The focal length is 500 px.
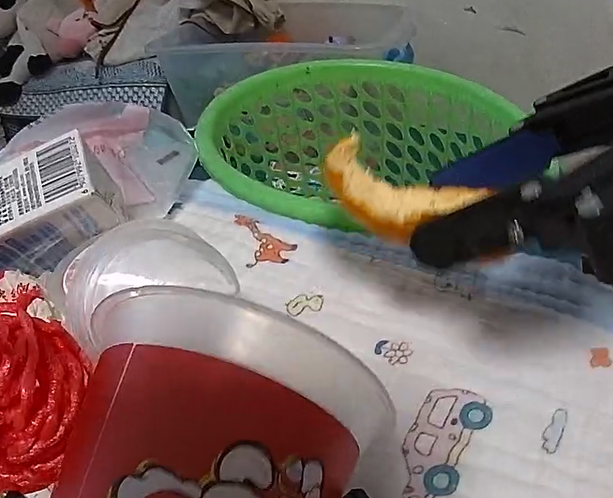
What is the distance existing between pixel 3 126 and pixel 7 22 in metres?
0.30

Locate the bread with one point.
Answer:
[393,194]

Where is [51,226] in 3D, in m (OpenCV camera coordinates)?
(-0.111, -0.014, 0.199)

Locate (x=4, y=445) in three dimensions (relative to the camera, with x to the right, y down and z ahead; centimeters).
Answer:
(-7.8, 4.9, 10.4)

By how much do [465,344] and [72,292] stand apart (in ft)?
0.52

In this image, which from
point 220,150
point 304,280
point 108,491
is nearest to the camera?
point 108,491

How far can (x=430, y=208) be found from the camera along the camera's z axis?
0.554 ft

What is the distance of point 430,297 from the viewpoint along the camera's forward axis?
22.2cm

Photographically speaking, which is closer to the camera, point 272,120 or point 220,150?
point 220,150

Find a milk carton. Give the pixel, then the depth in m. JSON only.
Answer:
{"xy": [7, 217], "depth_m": 0.191}

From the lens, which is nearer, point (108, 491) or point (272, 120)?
point (108, 491)

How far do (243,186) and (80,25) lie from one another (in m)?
1.03

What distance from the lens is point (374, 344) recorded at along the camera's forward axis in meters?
0.20

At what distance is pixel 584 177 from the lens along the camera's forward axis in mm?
119

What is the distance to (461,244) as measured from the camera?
0.15 m

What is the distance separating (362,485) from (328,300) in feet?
0.29

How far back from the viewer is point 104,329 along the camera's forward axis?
0.348ft

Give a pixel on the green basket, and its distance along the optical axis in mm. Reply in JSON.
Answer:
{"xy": [312, 140], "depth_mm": 486}

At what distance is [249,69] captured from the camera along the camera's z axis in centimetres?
79.2

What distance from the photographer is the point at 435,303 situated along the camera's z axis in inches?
8.64

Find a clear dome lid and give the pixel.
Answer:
(152, 265)
